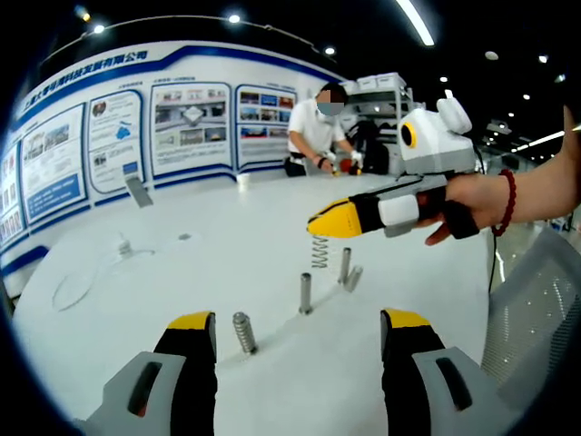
(1) Estimate the camera's range to the spot at <229, 240>. Report lengths in centimetres. Reply in plain English.
Solution: It's roughly 42.6 cm from the lens.
(2) the depth at the spot at <160, 149>, in centimetres? Reply in plain English.
Solution: About 156.3 cm.
(3) What's the distance between the spot at <250, 79> and the spot at <202, 200>, in centimetres? Reply in plain English.
Solution: The distance is about 205.9 cm.
(4) Which of the spot at <202, 200> and the spot at <311, 178> is at the greater distance from the camera? Reply in plain English.
Solution: It would be the spot at <311, 178>.
(5) What's the depth of the spot at <329, 299> in this frame, in centimetres? Reply in plain English.
Solution: About 24.6 cm from the camera.
(6) Which sits in front relative to the camera, the spot at <269, 361> or the spot at <250, 79>? Reply in plain English.
Solution: The closer one is the spot at <269, 361>.
